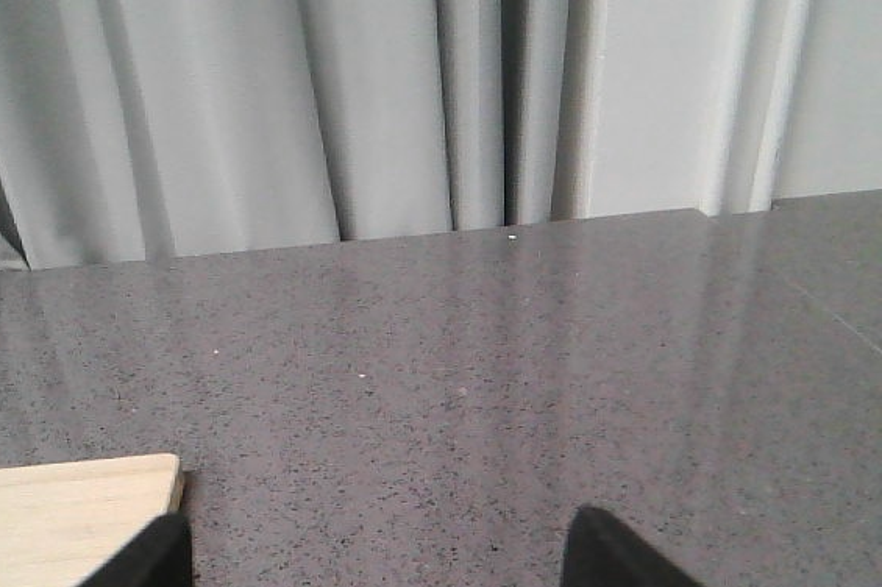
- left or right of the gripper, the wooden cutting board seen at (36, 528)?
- Left!
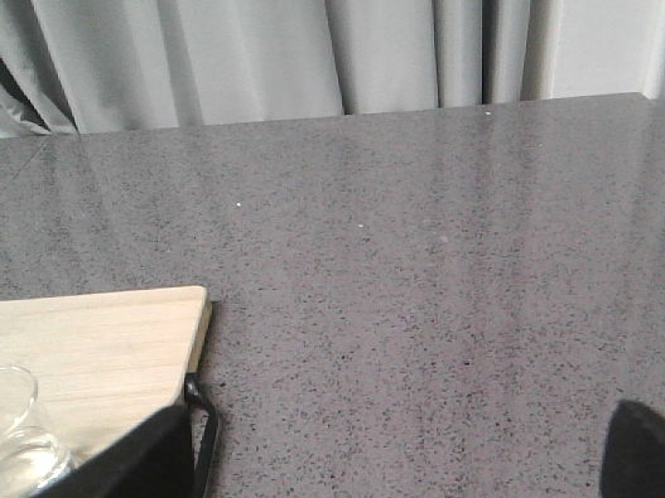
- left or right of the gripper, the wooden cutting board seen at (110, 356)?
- Left!
